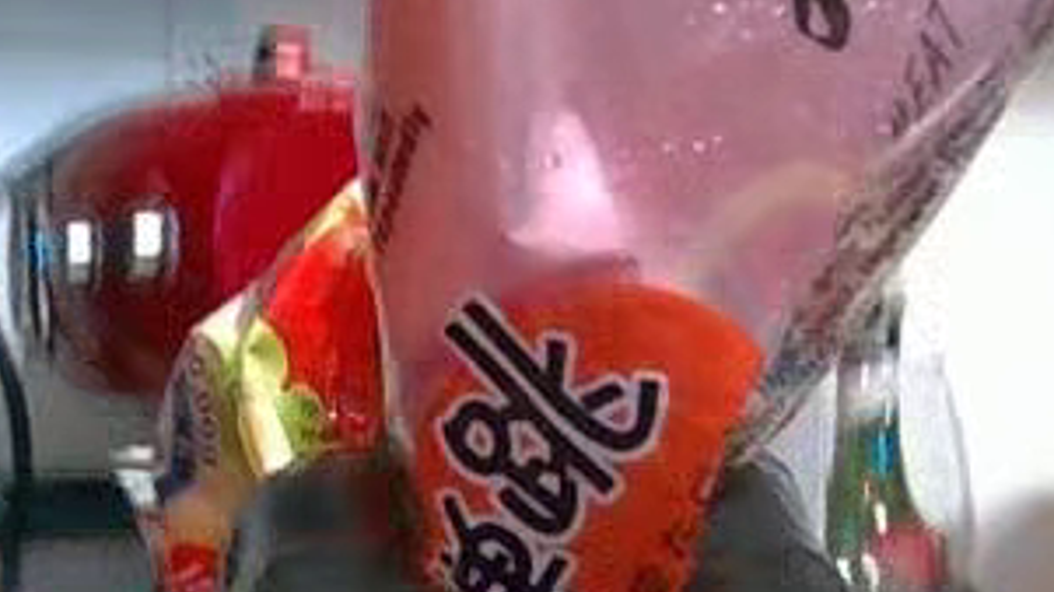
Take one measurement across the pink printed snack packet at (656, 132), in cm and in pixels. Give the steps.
Real size ≈ 3.0 cm
Edges: (361, 122), (973, 144)
Apparent size = sqrt((973 - 361)^2 + (144 - 122)^2) = 612 px
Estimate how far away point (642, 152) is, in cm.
6.4
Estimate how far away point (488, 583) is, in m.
0.069
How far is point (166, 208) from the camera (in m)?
0.389
